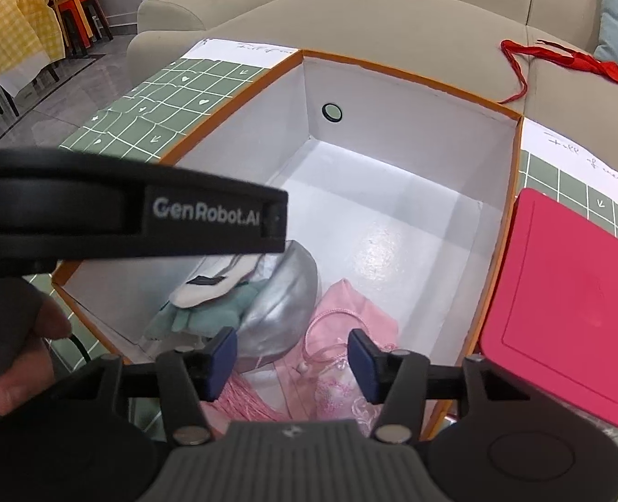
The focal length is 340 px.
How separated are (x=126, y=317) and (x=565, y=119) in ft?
2.134

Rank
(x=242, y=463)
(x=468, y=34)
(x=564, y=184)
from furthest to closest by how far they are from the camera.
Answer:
1. (x=468, y=34)
2. (x=564, y=184)
3. (x=242, y=463)

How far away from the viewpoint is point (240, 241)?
0.313 feet

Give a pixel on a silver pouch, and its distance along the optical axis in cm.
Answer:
(285,303), 22.7 cm

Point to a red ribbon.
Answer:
[570, 60]

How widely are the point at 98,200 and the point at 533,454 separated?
103mm

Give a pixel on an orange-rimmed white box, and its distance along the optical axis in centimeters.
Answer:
(409, 166), 33.2 centimeters

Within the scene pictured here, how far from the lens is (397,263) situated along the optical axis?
0.931 feet

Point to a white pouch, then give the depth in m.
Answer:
(212, 285), 0.231 m

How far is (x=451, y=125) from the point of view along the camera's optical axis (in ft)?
0.883

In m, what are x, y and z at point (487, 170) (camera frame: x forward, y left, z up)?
(0.280, -0.165, 0.074)

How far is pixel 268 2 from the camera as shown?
2.575 feet

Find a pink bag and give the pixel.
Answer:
[345,336]

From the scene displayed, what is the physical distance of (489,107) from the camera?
0.767ft

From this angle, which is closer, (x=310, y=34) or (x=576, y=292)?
(x=576, y=292)

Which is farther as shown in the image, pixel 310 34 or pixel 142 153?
pixel 310 34

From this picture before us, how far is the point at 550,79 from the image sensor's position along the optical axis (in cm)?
47.6

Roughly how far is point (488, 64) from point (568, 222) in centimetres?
50.9

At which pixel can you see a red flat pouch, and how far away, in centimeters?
[570,308], 13.3 centimeters

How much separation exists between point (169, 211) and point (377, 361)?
7.7 centimetres

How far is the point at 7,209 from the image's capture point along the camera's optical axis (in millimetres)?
46

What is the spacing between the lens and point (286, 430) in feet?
0.201

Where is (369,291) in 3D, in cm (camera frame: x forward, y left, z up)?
(27.2, -4.8, -3.2)
